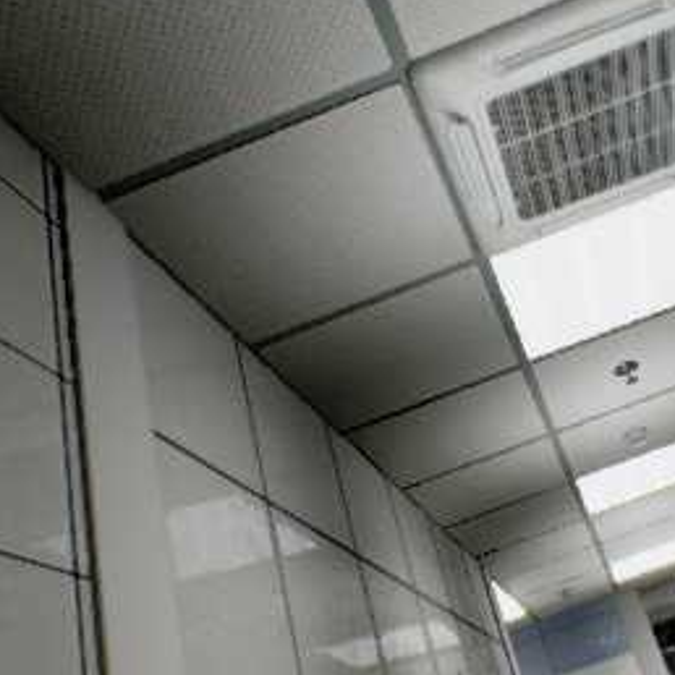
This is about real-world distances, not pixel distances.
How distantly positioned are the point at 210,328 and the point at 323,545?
97cm

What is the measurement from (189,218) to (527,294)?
1.48 metres

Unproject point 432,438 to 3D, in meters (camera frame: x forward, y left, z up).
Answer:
(4.54, -0.55, -0.56)

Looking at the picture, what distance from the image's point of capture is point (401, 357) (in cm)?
374

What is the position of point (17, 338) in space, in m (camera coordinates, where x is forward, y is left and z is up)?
(1.99, 0.68, -0.01)

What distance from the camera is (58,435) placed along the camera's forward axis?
6.51 feet

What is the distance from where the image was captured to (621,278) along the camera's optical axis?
11.7 ft

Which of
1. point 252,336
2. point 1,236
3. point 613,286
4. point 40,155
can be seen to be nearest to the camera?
point 1,236

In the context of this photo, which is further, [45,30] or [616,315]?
[616,315]

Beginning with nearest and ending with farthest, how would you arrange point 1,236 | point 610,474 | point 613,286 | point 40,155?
point 1,236 < point 40,155 < point 613,286 < point 610,474

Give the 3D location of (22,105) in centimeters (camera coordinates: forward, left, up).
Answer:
(231, 76, 57)

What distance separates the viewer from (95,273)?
2416 mm

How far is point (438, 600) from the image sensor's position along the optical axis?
494 cm

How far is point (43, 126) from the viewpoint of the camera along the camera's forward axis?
2.37 m

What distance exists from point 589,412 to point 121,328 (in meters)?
3.12

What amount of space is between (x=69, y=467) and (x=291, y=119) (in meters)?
1.16

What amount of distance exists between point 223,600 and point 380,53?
1.58 meters

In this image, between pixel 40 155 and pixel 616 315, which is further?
pixel 616 315

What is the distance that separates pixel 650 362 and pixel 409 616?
1.86 metres

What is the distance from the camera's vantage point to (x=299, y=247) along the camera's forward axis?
297cm

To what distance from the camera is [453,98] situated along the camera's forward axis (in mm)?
2447

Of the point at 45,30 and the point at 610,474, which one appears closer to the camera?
the point at 45,30

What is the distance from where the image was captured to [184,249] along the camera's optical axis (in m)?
2.88
